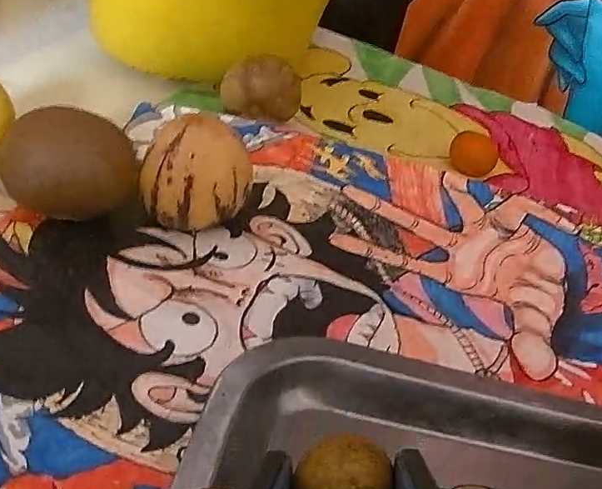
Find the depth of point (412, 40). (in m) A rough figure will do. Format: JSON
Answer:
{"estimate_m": 0.76}
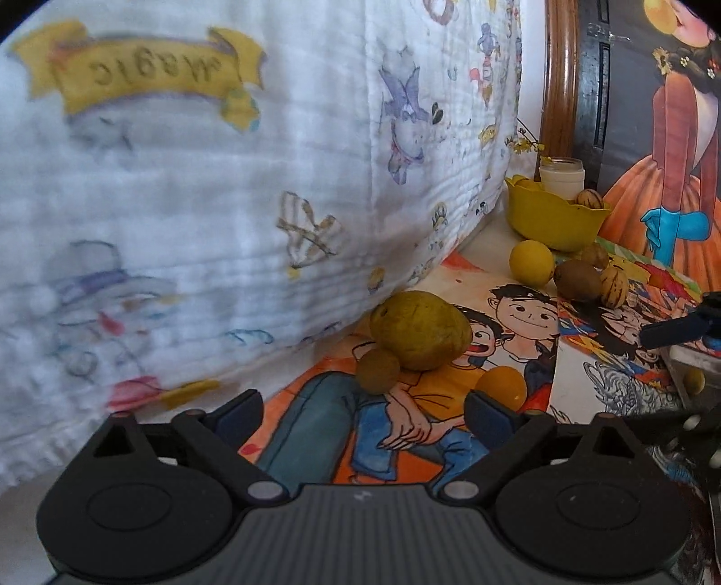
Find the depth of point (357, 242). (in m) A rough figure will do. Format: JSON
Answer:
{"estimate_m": 0.15}
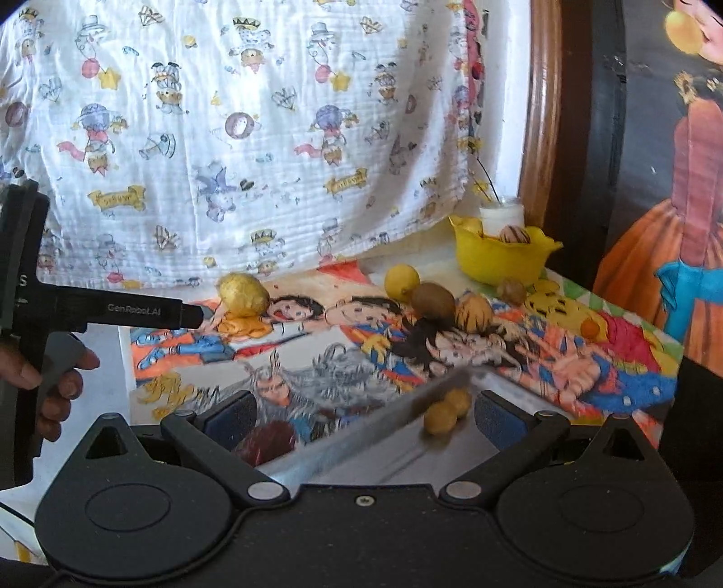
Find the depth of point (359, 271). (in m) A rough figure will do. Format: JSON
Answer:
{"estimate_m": 0.57}
